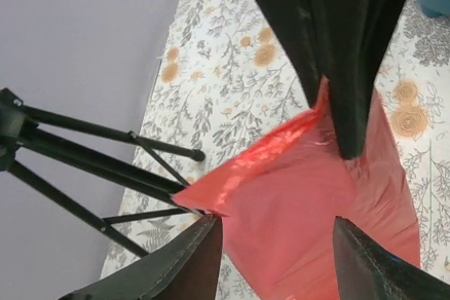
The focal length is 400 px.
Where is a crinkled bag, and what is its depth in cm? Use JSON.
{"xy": [278, 196], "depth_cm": 15.1}
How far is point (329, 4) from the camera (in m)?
0.103
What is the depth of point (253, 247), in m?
0.165
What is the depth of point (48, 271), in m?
0.594
